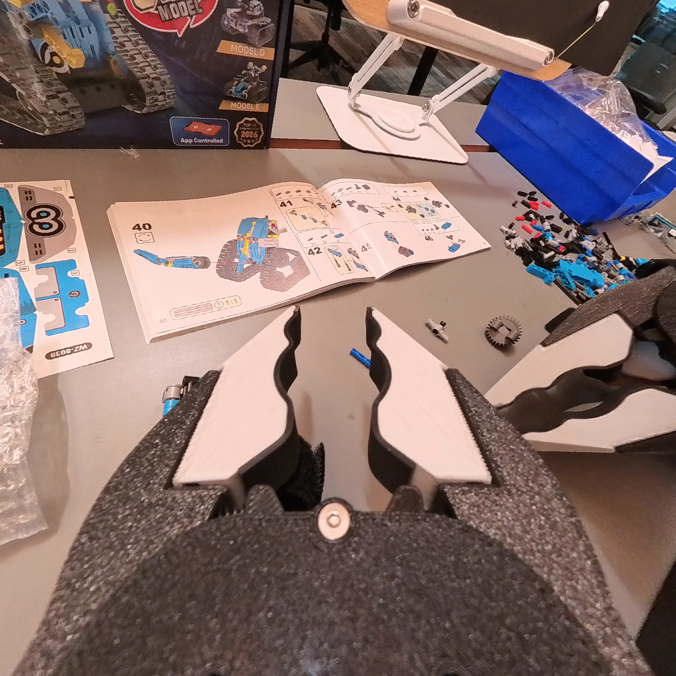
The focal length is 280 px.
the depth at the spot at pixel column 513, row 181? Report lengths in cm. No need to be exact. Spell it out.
Forty-seven centimetres

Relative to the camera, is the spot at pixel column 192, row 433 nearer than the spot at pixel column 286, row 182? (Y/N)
Y

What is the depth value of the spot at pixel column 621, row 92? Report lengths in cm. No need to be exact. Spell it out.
Forty-five centimetres

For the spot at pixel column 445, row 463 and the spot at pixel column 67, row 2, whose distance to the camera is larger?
The spot at pixel column 67, row 2

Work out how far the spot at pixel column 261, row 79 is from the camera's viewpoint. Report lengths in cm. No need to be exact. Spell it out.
Twenty-six centimetres

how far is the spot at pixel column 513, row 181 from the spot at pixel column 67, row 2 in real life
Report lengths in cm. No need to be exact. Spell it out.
Fifty-five centimetres

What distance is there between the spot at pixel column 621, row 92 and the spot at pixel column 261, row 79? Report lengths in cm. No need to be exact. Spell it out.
Fifty-eight centimetres

